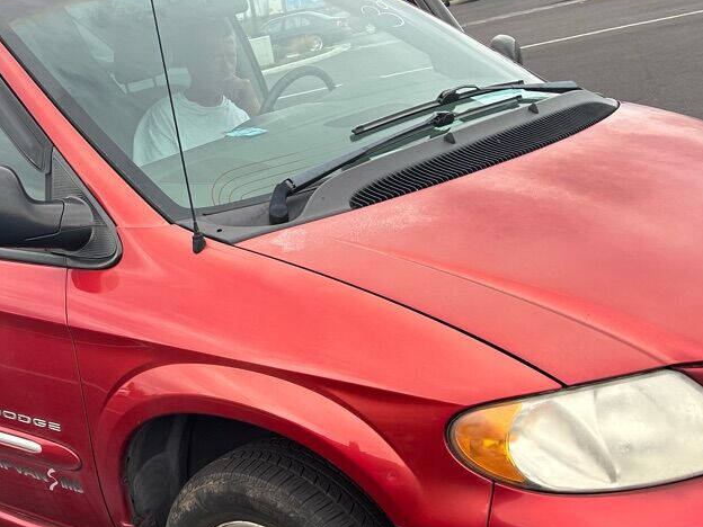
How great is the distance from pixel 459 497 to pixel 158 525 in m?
0.95

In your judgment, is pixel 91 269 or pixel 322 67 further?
pixel 322 67

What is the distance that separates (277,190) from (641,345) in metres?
0.92

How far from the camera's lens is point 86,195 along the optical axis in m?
2.73

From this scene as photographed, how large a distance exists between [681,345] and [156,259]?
1.12 meters

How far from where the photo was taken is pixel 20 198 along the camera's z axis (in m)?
2.56

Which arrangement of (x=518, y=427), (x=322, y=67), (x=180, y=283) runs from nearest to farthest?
(x=518, y=427), (x=180, y=283), (x=322, y=67)

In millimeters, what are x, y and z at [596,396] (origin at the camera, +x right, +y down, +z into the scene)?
(443, 244, 2165)

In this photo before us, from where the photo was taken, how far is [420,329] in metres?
2.24

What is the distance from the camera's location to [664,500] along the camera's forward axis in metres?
2.12

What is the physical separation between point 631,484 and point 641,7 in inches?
841

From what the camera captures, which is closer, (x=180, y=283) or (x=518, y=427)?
(x=518, y=427)

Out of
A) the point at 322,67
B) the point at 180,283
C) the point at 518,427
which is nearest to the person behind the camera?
the point at 518,427

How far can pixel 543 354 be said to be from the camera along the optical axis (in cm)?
218

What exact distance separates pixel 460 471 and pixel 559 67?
1343 cm

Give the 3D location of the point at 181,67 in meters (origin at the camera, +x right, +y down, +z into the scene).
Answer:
(-0.45, -0.52, 3.16)

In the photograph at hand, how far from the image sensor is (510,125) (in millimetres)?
3155

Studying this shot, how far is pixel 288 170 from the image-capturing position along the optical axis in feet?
9.47

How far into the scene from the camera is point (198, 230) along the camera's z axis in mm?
2603

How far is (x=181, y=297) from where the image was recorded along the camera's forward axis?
252cm

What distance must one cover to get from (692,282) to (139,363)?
3.83 ft

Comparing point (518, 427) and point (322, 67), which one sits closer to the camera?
point (518, 427)

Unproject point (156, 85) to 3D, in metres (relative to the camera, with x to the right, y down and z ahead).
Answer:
(-0.50, -0.46, 3.04)
